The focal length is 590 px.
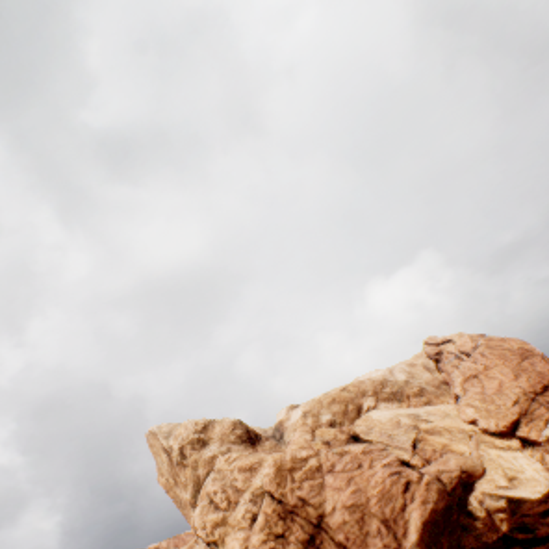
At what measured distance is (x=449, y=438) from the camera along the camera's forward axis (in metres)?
59.1

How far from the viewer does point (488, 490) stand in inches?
2143

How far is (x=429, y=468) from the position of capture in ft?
177

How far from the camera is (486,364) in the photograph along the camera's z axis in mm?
64922

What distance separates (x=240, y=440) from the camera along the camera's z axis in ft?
208

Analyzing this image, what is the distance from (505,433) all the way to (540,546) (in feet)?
37.3

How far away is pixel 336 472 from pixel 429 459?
32.9 feet

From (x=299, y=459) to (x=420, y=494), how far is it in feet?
35.0

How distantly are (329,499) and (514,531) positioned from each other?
19838 millimetres

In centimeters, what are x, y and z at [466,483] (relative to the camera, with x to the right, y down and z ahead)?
(1751, 1965, 5485)

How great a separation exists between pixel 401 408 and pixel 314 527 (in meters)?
21.5

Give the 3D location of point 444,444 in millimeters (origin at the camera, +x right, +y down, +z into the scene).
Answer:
(16467, 17121, 58649)

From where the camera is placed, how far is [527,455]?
57046 millimetres

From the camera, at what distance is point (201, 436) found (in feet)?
206

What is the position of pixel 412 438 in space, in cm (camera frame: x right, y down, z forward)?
(1360, 1684, 5939)

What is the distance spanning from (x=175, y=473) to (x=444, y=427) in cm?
3030

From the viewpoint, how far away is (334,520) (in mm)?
49494

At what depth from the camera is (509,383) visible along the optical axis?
62147mm
